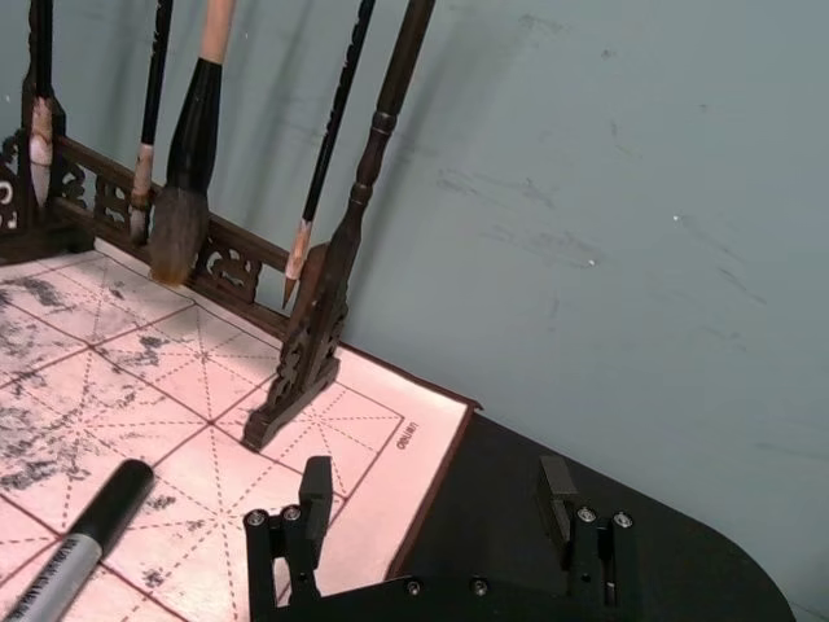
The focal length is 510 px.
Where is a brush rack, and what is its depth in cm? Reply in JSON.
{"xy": [235, 255], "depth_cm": 33.8}
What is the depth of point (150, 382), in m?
0.329
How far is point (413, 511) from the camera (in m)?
0.309
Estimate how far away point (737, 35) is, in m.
0.308
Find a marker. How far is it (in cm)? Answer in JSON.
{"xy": [96, 531], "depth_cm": 22.2}
